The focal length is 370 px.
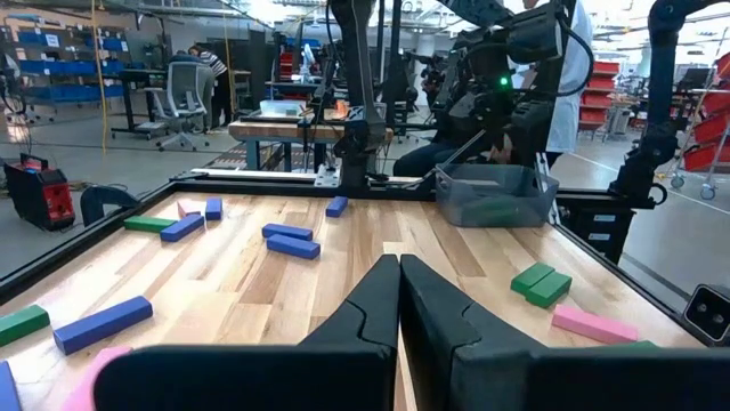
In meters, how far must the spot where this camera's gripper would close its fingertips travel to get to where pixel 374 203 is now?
0.636

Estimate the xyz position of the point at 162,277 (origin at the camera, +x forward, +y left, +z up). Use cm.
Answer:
(44.6, 24.9, -8.4)

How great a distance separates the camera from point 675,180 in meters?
4.048

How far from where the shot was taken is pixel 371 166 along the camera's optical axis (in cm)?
79.5

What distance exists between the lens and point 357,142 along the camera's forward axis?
734 millimetres

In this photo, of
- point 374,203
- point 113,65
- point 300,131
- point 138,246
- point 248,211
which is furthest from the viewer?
point 113,65

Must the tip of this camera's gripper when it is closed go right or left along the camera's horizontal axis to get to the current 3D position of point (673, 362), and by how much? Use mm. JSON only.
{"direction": "right", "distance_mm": 19}

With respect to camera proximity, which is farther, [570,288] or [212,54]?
[212,54]

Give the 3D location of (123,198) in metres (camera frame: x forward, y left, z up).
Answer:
(0.609, 0.405, 0.018)

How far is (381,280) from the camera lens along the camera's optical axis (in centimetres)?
8.5

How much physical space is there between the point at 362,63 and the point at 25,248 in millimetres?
2760

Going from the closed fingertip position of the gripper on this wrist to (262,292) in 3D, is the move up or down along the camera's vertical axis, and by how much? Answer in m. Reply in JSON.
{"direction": "down", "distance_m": 0.078}

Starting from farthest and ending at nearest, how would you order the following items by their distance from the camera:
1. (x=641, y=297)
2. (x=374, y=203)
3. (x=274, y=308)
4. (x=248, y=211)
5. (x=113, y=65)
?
(x=113, y=65) > (x=374, y=203) > (x=248, y=211) > (x=641, y=297) > (x=274, y=308)

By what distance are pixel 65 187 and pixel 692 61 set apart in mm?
5962

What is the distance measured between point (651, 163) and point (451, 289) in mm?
900

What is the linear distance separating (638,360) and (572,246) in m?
0.634

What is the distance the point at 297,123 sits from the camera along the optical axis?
1849 mm

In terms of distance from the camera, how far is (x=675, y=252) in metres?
2.680

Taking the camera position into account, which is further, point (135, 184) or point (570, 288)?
point (135, 184)

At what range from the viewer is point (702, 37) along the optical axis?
12.277ft

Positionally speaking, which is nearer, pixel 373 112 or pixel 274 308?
pixel 274 308

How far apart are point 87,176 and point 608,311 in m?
4.318

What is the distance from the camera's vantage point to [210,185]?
0.759 meters

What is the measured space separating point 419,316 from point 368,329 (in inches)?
0.75

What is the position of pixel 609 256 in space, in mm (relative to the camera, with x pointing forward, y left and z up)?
(815, -539, -106)

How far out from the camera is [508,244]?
1.917 feet

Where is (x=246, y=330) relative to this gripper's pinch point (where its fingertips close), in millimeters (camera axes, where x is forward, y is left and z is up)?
(257, 130, -102)
